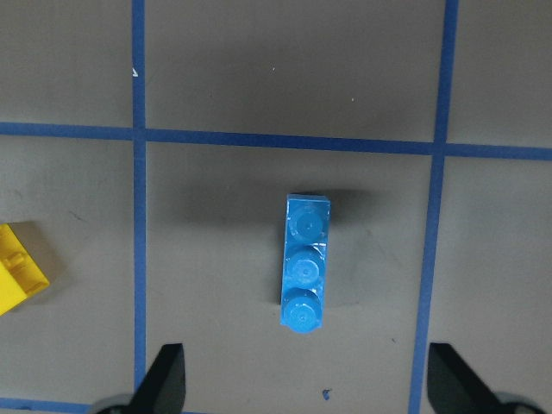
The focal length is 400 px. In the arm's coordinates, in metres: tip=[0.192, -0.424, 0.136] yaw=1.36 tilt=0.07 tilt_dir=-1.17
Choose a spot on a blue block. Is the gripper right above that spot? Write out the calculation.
Blue block: at (304, 263)
Going straight down, the gripper lands at: (305, 270)
Gap right in the picture ≈ -0.001 m
Gap up in the picture ≈ 0.006 m
Picture right, in the arm's axes = (cos(yaw), sin(yaw)) = (cos(1.36), sin(1.36)) = (0.209, 0.978)
Picture up, in the arm's axes = (-sin(yaw), cos(yaw)) = (-0.978, 0.209)
Move = gap right × picture right + gap up × picture up = -0.001 × (0.209, 0.978) + 0.006 × (-0.978, 0.209) = (-0.006, 0.000) m
New position = tip + move = (0.192, -0.424) + (-0.006, 0.000) = (0.186, -0.424) m
Length of the move = √((-0.006)² + 0.000²) = 0.006 m
Lined up (within 0.02 m)? 0.006 < 0.02, so yes
